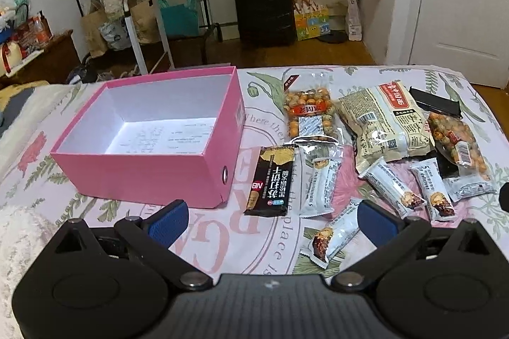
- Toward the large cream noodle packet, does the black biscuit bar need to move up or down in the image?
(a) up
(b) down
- (a) up
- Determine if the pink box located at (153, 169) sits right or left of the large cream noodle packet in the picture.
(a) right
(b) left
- (b) left
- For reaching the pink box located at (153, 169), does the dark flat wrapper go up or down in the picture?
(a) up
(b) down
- (b) down
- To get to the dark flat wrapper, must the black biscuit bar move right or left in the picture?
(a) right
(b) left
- (a) right
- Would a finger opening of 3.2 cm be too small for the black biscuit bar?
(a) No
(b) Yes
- (b) Yes
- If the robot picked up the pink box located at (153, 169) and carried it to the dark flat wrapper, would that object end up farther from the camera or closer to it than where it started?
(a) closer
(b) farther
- (b) farther
